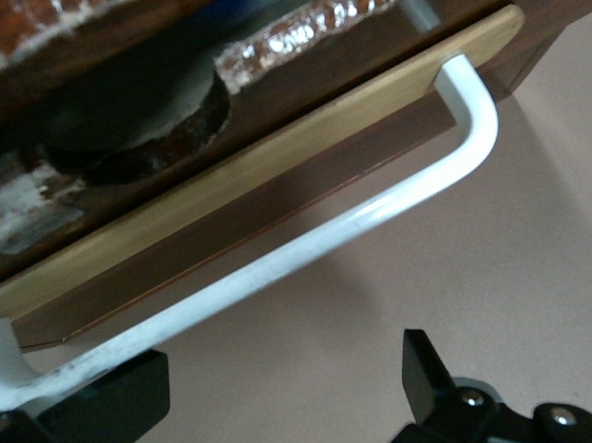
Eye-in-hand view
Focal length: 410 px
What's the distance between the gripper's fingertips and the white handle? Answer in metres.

0.093

